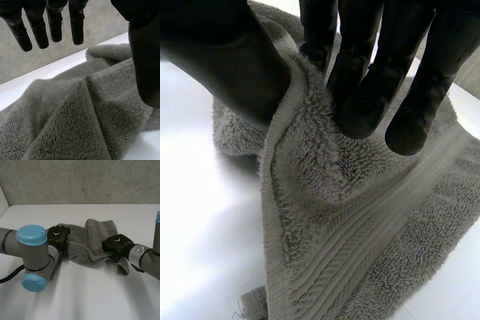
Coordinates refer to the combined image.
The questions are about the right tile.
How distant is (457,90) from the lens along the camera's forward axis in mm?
589

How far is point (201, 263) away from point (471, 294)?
0.21 m

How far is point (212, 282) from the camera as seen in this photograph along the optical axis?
0.583 feet

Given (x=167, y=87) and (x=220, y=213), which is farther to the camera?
(x=167, y=87)

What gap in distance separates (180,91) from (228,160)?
11.4cm

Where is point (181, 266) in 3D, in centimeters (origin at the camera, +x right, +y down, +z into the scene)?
(-9.4, 7.3, 17.9)

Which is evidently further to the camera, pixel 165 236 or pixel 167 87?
pixel 167 87

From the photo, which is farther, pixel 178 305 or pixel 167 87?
pixel 167 87

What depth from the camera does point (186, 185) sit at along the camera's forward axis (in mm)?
219

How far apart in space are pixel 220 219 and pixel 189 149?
0.08 metres

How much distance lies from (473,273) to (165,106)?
0.34m

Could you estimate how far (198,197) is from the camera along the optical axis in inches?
8.47

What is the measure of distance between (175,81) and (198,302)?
0.24 m

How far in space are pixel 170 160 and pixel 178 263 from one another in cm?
9.3

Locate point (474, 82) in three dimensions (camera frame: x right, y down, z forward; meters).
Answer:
(0.353, -0.178, 0.590)

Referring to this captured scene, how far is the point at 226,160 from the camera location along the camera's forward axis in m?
0.24

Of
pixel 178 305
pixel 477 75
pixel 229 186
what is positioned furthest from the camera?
pixel 477 75

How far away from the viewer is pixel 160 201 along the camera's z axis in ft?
0.67

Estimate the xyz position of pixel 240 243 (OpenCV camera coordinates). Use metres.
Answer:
(-0.060, 0.063, 0.198)

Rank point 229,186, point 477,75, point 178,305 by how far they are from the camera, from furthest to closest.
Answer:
1. point 477,75
2. point 229,186
3. point 178,305

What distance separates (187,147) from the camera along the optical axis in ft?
0.80

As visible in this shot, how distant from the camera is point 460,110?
50.8 centimetres

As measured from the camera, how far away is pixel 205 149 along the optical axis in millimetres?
248
